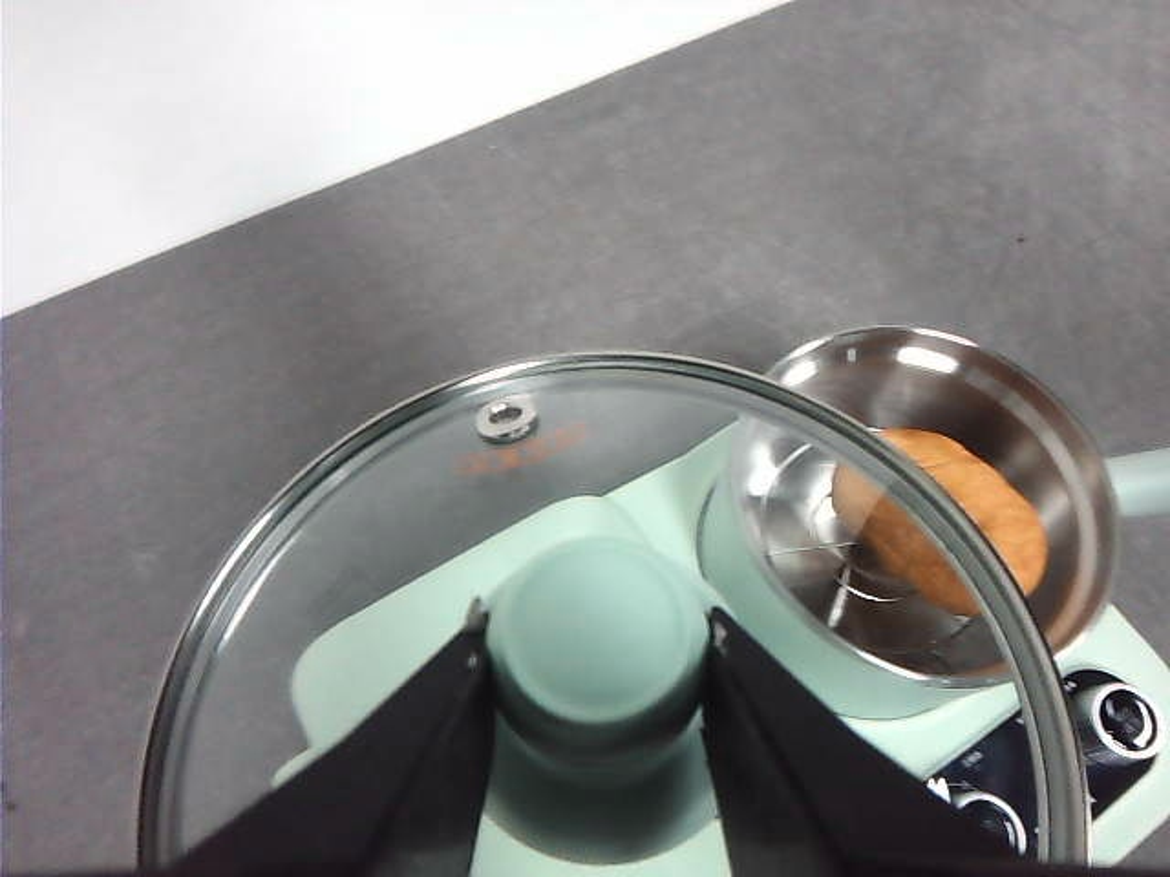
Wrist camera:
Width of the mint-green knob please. ~3 cm
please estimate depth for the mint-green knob ~11 cm
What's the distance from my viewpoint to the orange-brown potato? ~34 cm
